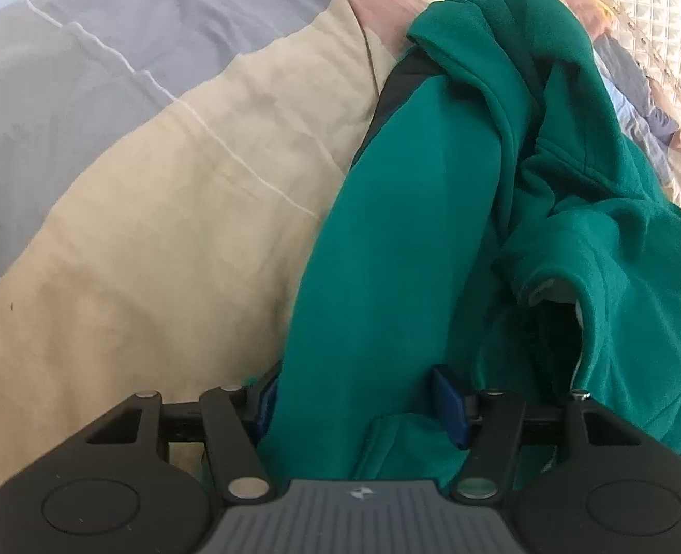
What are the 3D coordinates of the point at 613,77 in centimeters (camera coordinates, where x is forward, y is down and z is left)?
(46.8, -34.3, -45.5)

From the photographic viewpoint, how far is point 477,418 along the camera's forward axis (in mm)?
93

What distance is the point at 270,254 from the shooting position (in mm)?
183

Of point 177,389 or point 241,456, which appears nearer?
point 241,456

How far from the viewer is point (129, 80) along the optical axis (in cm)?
16.9

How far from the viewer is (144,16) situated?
18.3 cm

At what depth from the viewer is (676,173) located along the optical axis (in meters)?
0.538

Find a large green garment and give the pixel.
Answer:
(417,207)

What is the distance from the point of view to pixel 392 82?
0.237m

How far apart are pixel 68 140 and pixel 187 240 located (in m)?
0.084

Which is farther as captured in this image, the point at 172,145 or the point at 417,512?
the point at 172,145

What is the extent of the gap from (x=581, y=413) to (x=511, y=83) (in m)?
0.218

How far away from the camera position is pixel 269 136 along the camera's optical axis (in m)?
0.203

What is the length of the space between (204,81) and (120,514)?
0.697ft

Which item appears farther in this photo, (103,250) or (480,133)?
(480,133)

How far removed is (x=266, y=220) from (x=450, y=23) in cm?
20.1

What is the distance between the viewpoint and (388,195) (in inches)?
6.08

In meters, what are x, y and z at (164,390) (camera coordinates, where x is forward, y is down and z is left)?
(0.139, 0.045, 0.071)
